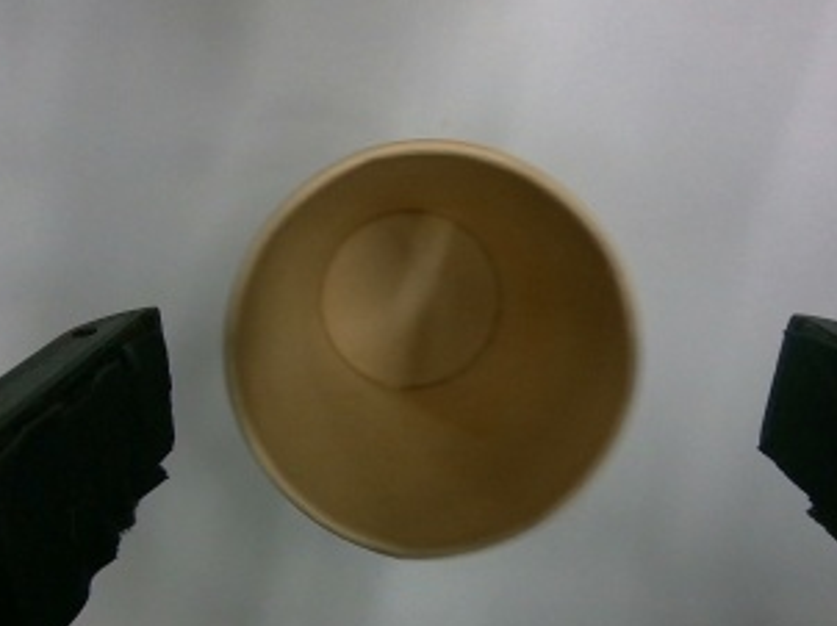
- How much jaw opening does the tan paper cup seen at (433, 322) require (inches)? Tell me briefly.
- The tan paper cup seen at (433, 322) measures 2.8 inches across.
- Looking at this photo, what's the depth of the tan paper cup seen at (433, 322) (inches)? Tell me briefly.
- The tan paper cup seen at (433, 322) is at a depth of 7.2 inches.
